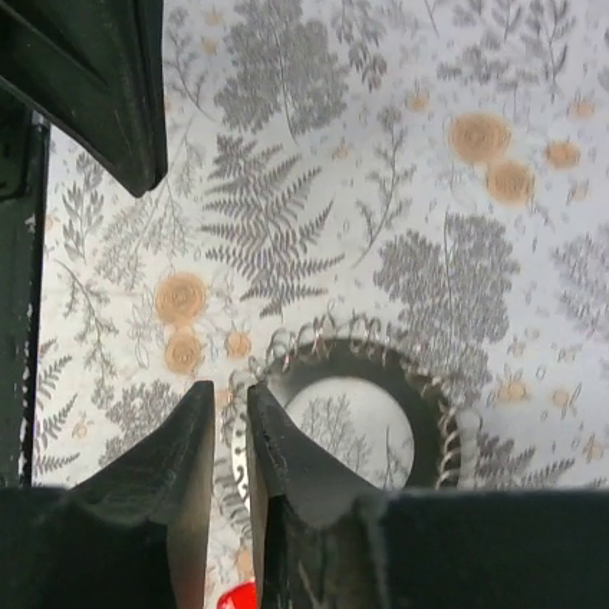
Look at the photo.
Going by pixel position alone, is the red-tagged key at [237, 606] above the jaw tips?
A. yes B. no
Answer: B
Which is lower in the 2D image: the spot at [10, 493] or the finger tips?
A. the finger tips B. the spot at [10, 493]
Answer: B
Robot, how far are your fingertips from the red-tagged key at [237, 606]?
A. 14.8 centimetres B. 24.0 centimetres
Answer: B
